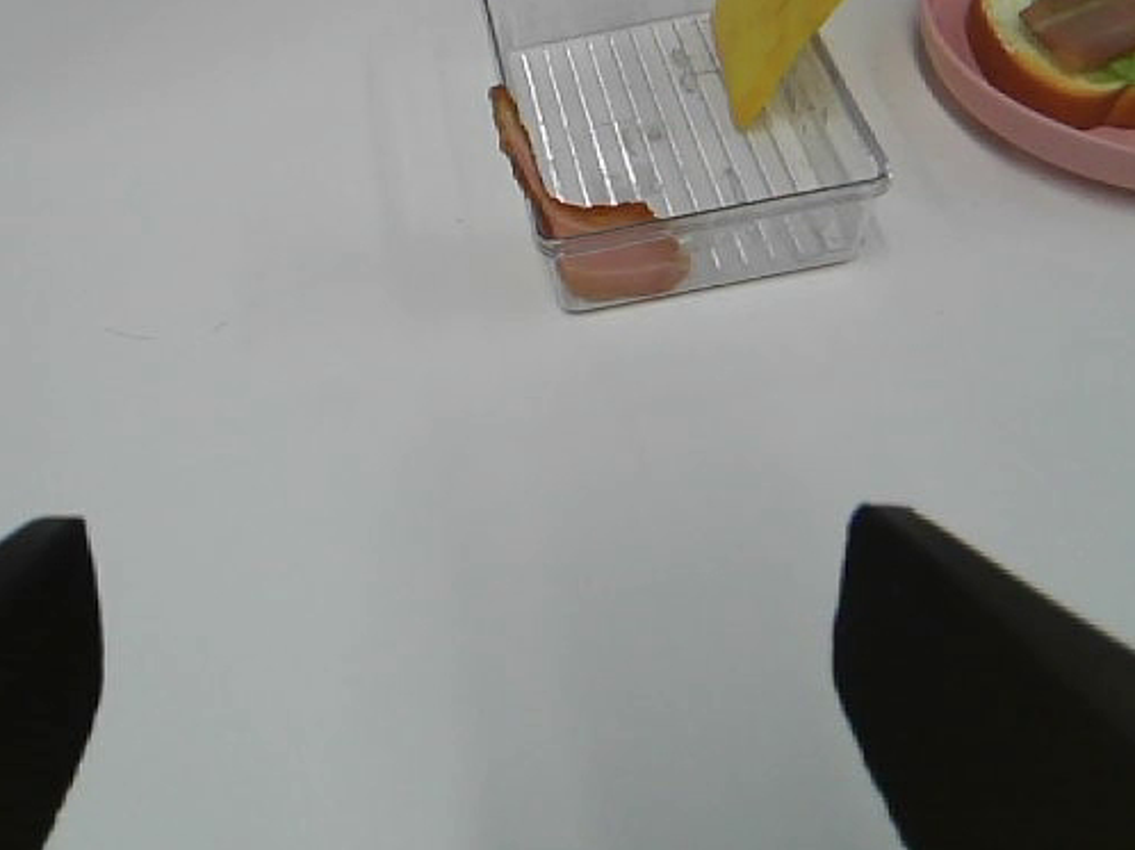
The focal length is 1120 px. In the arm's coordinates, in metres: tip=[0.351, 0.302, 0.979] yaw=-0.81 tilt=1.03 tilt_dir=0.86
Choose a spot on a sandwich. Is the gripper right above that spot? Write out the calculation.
Sandwich: pixel (1085, 35)
Going straight down, the gripper lands: below the picture
Offset right in the picture ≈ 0.226 m
Offset up in the picture ≈ 0.319 m
Picture right, in the arm's axes = (cos(yaw), sin(yaw)) = (cos(-0.81), sin(-0.81)) = (0.689, -0.724)
Picture up, in the arm's axes = (-sin(yaw), cos(yaw)) = (0.724, 0.689)
Move = offset right × picture right + offset up × picture up = 0.226 × (0.689, -0.724) + 0.319 × (0.724, 0.689) = (0.387, 0.056) m
New position = tip + move = (0.351, 0.302) + (0.387, 0.056) = (0.738, 0.358) m
Distance to move = √(0.387² + 0.056²) = 0.391 m
Lined up (within 0.02 m)? 0.391 ≥ 0.02, so no
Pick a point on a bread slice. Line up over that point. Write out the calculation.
Bread slice: pixel (1008, 53)
Going straight down, the gripper lands: below the picture
Offset right in the picture ≈ 0.201 m
Offset up in the picture ≈ 0.325 m
Picture right, in the arm's axes = (cos(yaw), sin(yaw)) = (cos(-0.81), sin(-0.81)) = (0.689, -0.724)
Picture up, in the arm's axes = (-sin(yaw), cos(yaw)) = (0.724, 0.689)
Move = offset right × picture right + offset up × picture up = 0.201 × (0.689, -0.724) + 0.325 × (0.724, 0.689) = (0.374, 0.078) m
New position = tip + move = (0.351, 0.302) + (0.374, 0.078) = (0.725, 0.380) m
Distance to move = √(0.374² + 0.078²) = 0.382 m
Already lined up (within 0.02 m)? 0.382 ≥ 0.02, so no
